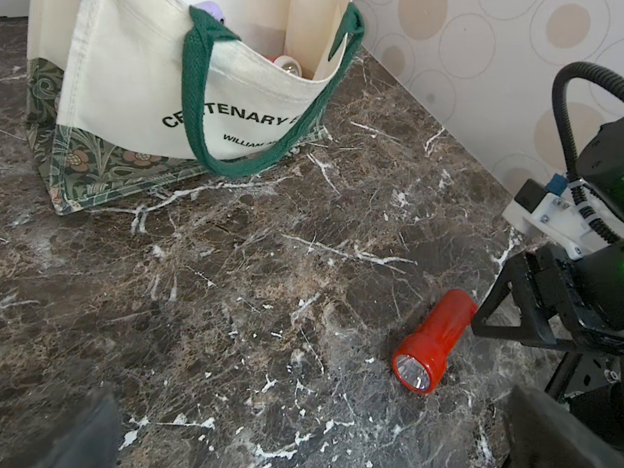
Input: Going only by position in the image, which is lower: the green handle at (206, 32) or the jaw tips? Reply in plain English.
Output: The jaw tips are lower in the image.
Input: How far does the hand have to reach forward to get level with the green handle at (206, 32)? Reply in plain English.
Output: Ignoring sideways offset, the green handle at (206, 32) is ahead of the fingertips along the approach axis by 19.9 centimetres.
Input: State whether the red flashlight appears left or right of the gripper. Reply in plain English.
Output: Relative to the gripper, the red flashlight is on the right.
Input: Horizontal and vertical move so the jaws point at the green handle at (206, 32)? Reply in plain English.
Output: You point straight at the green handle at (206, 32) after moving 6.6 centimetres left and 6.0 centimetres up.
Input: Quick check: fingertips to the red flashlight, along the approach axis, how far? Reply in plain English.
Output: Projected onto the approach axis, the distance from the fingertips to the red flashlight comes to 19.5 centimetres.
